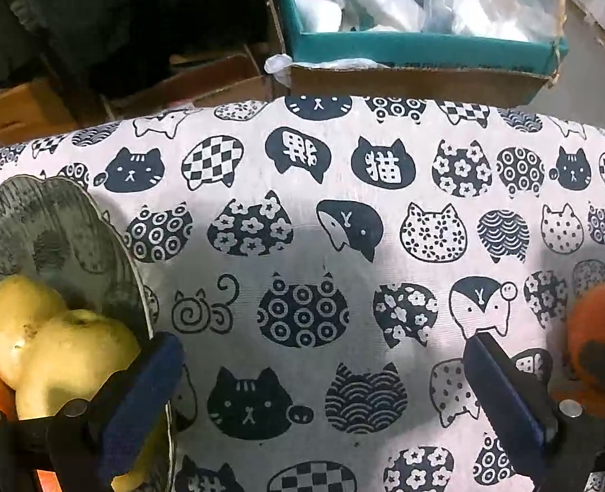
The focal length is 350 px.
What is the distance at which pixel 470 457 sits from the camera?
0.465 feet

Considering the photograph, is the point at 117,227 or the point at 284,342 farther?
the point at 117,227

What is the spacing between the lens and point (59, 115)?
21.74 inches

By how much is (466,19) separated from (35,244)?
0.465m

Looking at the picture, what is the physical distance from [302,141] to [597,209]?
0.738ft

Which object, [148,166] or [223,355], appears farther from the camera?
[148,166]

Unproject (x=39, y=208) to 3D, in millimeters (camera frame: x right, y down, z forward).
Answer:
(-187, -25, 192)

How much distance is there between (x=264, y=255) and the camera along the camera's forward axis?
16.2 cm

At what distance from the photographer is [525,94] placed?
14.16 inches

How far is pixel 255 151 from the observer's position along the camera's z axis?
0.598 feet

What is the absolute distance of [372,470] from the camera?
13.6 centimetres

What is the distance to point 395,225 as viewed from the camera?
183 millimetres

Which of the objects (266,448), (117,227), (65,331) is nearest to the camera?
(65,331)

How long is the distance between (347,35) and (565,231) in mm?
247

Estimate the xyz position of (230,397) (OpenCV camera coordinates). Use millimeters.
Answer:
(-33, 69, 144)

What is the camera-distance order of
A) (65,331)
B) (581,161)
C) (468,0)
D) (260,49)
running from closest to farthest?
(65,331), (581,161), (468,0), (260,49)

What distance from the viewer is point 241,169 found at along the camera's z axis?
181 mm

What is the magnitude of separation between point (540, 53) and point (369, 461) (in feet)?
1.426

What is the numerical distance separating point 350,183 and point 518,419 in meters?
0.146

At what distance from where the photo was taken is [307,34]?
272mm

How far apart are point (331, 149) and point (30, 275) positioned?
224mm

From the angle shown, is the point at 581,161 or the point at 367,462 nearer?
the point at 367,462

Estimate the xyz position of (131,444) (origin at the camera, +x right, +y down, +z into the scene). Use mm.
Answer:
(-46, 52, 72)
